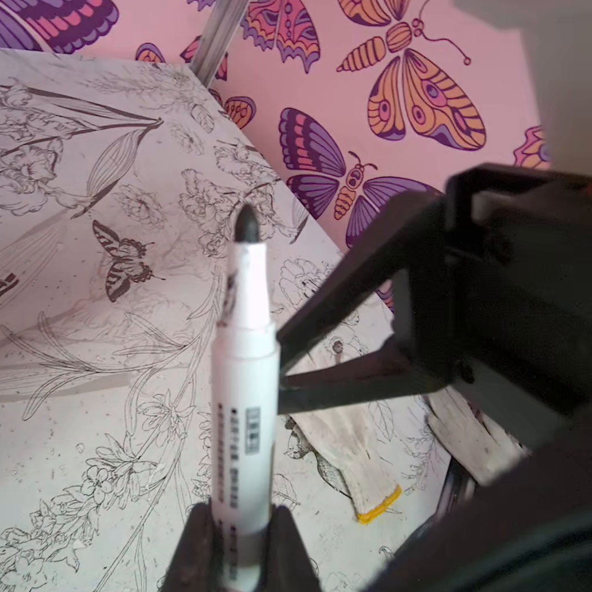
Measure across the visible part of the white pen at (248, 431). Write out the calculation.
Physical size ≈ 1.2 cm
Edges: (212, 431), (275, 432)
Size in pixels = sqrt((275 - 212)^2 + (432 - 431)^2) = 63 px
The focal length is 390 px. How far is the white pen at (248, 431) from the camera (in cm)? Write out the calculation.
Depth = focal length * physical size / size in pixels = 390 * 1.2 / 63 = 7.4 cm
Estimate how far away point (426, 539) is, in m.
0.061
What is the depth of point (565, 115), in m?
0.090
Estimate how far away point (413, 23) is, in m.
0.519
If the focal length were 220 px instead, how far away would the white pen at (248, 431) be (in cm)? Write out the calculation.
Depth = focal length * physical size / size in pixels = 220 * 1.2 / 63 = 4.2 cm
